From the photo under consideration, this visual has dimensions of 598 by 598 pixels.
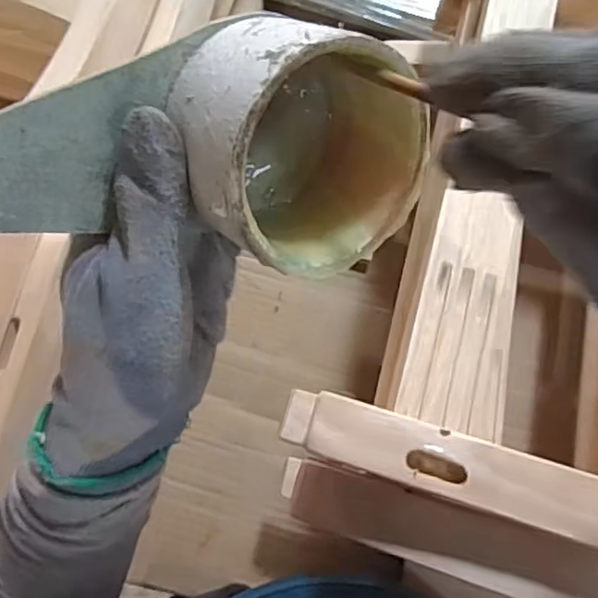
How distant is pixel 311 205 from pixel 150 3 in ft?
1.044

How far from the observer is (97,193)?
0.202 meters

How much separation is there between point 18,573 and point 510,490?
0.225 meters

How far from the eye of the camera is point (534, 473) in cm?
31.4

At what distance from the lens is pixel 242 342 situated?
63.8cm

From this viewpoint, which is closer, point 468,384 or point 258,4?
point 468,384

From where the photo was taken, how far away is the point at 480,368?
1.635ft

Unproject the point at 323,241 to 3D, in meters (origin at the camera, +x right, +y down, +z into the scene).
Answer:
(0.008, -0.022, 0.226)

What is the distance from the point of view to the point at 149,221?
195 millimetres

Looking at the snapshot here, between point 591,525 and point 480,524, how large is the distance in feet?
0.182

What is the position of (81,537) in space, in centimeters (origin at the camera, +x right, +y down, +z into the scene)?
(-8.9, 9.5, 26.0)

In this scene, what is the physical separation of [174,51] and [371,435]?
0.208 m

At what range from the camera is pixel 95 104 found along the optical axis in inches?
7.36

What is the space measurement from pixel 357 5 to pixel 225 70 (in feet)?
1.989

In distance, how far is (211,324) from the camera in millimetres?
250

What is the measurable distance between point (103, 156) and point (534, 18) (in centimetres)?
32.3

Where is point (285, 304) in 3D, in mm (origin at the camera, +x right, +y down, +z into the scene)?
(-17, 1, 668)

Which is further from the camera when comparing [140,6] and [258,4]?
[258,4]

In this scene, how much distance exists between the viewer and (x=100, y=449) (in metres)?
0.226

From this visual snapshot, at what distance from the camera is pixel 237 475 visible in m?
0.626
